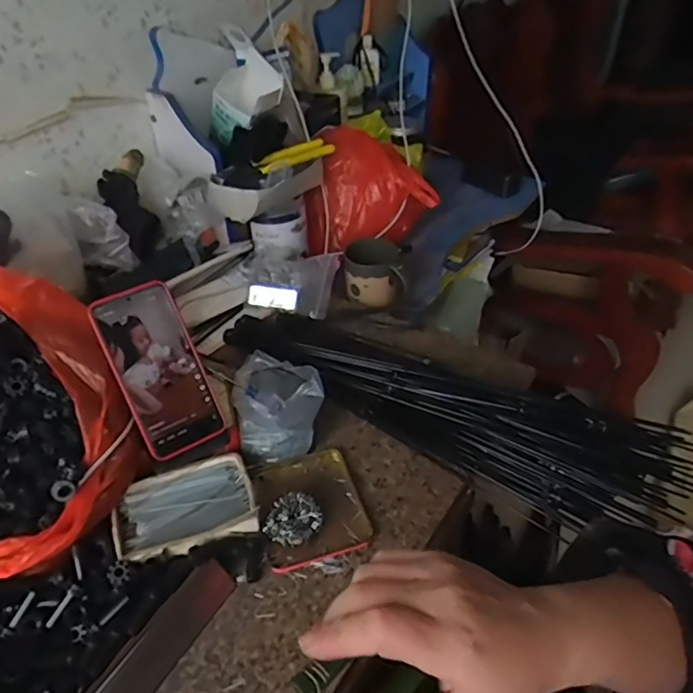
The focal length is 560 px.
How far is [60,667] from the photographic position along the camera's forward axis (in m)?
0.443

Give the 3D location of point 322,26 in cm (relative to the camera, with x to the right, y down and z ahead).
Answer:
(-4.9, -65.2, 114.3)

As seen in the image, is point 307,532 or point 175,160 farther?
point 175,160

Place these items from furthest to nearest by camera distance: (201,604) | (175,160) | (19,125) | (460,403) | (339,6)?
(339,6) → (175,160) → (19,125) → (460,403) → (201,604)

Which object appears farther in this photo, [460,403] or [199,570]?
[460,403]

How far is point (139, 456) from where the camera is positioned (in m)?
0.545

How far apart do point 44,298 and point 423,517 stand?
423 mm

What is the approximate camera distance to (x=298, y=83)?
1062 mm

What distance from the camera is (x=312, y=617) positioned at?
0.484 m

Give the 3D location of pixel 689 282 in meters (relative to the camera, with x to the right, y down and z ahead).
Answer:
(0.740, -0.139, 1.207)

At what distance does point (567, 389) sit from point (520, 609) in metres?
1.493

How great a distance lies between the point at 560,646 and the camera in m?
0.285

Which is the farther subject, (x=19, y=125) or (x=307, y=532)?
(x=19, y=125)

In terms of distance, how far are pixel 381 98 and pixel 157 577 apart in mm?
1106

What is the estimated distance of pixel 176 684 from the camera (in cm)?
44.6

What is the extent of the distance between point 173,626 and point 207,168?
0.662m

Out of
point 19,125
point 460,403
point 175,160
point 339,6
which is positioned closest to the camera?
point 460,403

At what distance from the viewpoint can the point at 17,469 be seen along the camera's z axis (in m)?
0.487

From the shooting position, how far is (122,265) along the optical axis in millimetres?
775

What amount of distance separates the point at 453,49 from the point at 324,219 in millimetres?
540

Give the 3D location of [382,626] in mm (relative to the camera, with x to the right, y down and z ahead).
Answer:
(16, 121, 242)

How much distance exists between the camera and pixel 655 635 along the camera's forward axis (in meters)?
0.299

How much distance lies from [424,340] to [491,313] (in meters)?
0.920
